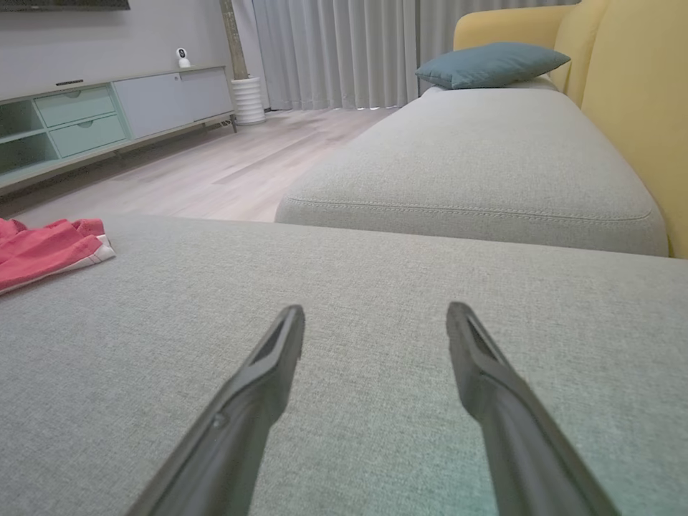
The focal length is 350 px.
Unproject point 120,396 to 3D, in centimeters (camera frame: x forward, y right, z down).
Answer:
(17.8, -11.2, 6.9)

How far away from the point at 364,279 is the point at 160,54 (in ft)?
10.661

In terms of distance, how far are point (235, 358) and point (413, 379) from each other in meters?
0.095

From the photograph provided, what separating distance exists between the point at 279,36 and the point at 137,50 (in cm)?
151.3

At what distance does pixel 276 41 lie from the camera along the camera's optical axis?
3708mm

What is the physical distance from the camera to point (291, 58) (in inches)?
147.03

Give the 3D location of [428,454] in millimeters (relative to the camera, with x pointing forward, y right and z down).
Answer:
(128, 33, 75)

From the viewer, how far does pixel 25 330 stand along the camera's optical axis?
0.797 feet

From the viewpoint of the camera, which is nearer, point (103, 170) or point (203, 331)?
point (203, 331)

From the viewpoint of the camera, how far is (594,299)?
20.0 centimetres

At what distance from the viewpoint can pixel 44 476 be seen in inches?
5.71

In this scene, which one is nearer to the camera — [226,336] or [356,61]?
[226,336]

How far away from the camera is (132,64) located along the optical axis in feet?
8.541

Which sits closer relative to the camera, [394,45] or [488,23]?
[488,23]

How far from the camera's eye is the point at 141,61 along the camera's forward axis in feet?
8.718

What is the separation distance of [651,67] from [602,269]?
61.2 cm

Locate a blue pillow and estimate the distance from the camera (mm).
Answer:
(492, 64), 1352 mm

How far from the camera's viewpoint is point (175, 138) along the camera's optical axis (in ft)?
9.989
